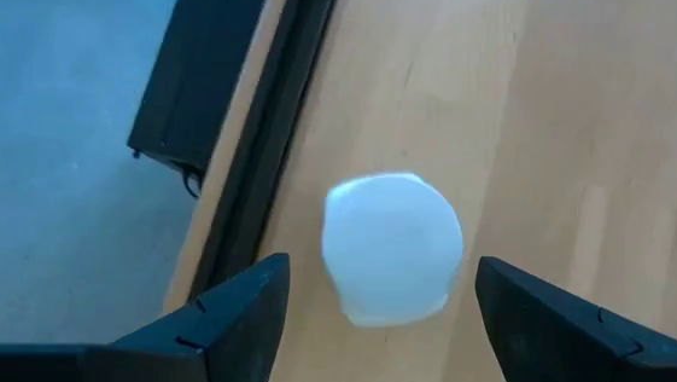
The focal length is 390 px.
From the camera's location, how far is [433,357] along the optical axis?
0.618ft

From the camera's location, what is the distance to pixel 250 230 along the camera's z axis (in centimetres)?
19.9

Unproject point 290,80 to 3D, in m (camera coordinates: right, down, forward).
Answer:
(-0.026, -0.059, 0.214)

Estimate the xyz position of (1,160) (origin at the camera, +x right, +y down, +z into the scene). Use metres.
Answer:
(-0.826, -0.075, 0.976)

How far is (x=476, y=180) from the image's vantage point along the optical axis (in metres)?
0.206

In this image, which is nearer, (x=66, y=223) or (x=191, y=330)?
(x=191, y=330)

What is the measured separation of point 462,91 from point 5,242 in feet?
3.717

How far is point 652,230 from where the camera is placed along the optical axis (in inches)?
7.64

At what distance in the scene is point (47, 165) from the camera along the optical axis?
3.146 ft

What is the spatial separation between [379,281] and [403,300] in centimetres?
1.1

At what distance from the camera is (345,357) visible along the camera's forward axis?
191mm

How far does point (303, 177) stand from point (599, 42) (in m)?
0.182

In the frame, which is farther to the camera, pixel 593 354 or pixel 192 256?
pixel 192 256

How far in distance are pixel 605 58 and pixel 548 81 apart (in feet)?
0.116

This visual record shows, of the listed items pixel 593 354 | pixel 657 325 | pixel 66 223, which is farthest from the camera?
pixel 66 223

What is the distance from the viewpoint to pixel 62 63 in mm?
999

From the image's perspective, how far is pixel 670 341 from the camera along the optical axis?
0.059 metres

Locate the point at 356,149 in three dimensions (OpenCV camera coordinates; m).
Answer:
(0.010, -0.022, 0.214)

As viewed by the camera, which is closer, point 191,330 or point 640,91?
point 191,330

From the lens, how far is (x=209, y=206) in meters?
0.204

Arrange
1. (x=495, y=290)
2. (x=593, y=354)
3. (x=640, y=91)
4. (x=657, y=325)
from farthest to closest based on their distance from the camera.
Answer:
(x=640, y=91) → (x=657, y=325) → (x=495, y=290) → (x=593, y=354)

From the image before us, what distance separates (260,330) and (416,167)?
0.488 feet

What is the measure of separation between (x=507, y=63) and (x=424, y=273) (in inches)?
6.07
